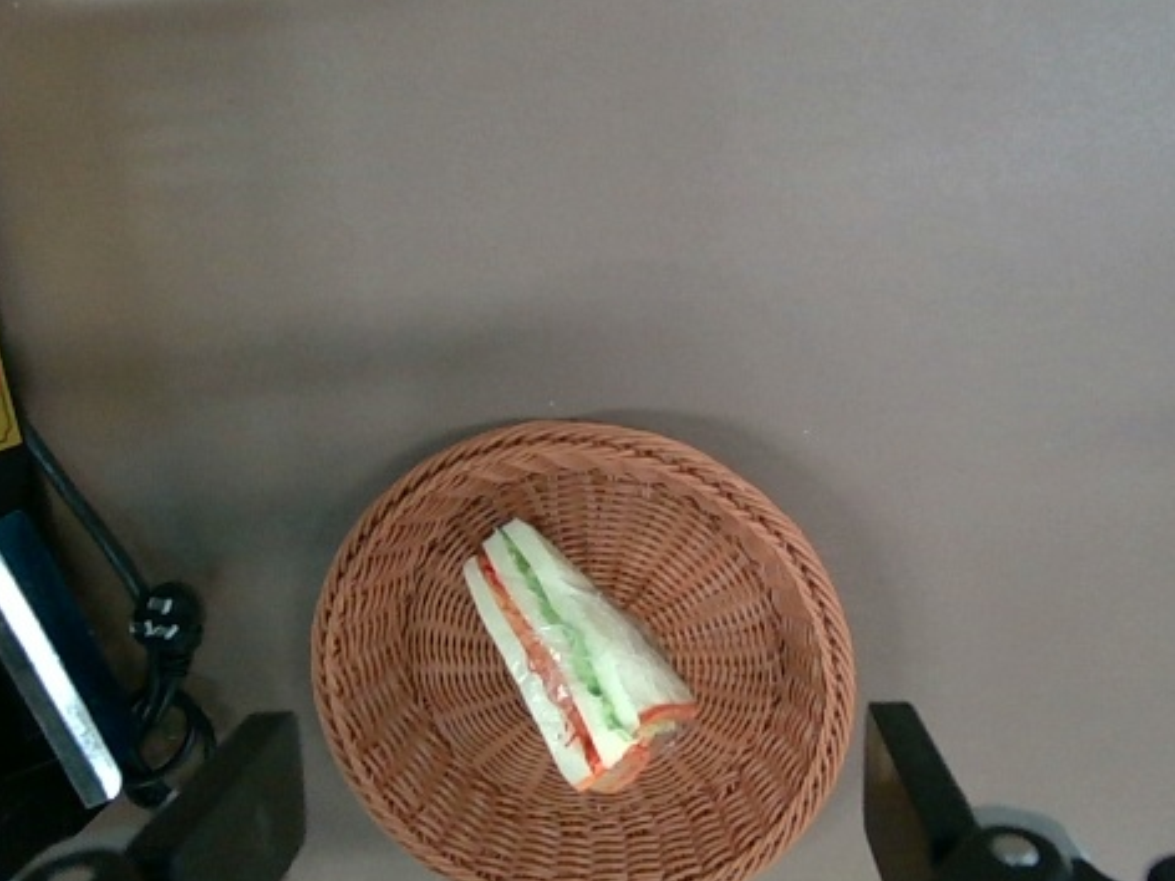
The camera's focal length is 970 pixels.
From this photo, how wide is the round brown basket at pixel [765, 762], in millimeters? Leave out the unit.
=> 295
Which one's nearer, the sandwich at pixel [573, 650] or the round brown basket at pixel [765, 762]?
=> sandwich
